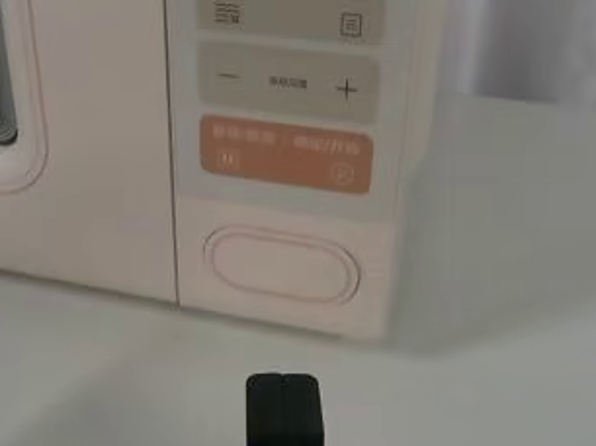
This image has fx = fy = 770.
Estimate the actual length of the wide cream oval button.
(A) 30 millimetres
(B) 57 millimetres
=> B
